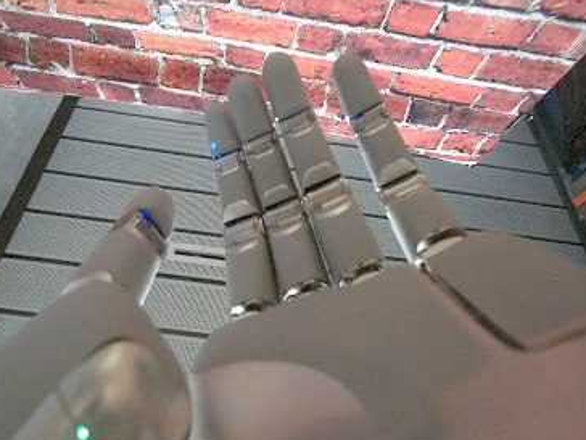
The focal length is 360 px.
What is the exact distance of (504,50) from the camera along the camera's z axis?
73.9 centimetres

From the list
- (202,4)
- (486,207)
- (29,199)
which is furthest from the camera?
(486,207)

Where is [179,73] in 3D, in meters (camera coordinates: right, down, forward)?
(-0.259, -0.305, 0.773)

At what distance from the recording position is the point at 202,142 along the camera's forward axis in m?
1.77

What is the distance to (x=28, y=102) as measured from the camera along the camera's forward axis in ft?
4.76

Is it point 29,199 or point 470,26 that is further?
point 29,199

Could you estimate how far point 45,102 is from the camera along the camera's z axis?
5.224 ft

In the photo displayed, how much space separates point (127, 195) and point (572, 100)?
7.135ft

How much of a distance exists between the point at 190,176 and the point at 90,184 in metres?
0.45

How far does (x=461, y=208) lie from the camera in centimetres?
180.2

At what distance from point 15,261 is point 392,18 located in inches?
59.27

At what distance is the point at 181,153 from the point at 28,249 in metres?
0.75

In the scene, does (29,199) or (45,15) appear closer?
(45,15)

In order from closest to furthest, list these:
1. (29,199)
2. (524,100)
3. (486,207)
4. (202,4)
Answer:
(202,4)
(524,100)
(29,199)
(486,207)

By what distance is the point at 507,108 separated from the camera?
0.86m

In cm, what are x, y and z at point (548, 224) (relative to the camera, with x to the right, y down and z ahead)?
(120.1, 1.7, 185.8)

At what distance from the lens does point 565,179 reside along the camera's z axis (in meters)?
1.94

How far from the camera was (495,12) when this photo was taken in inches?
26.57

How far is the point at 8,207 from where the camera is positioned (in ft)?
4.58

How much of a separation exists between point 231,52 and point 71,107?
1.42 meters

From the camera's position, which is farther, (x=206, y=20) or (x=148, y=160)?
(x=148, y=160)

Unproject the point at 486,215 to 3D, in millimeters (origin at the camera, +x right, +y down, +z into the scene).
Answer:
(906, -25, 1814)

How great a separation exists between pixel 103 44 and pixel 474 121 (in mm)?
861
